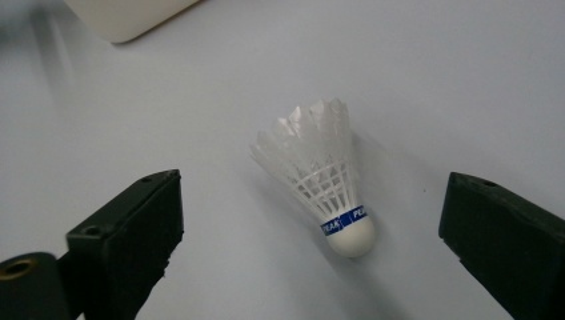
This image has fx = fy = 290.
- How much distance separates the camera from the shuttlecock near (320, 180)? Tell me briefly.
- 15.2cm or so.
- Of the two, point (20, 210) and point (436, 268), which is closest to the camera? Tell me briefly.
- Going with point (436, 268).
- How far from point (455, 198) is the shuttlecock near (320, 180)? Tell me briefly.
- I'd say 7.3cm.
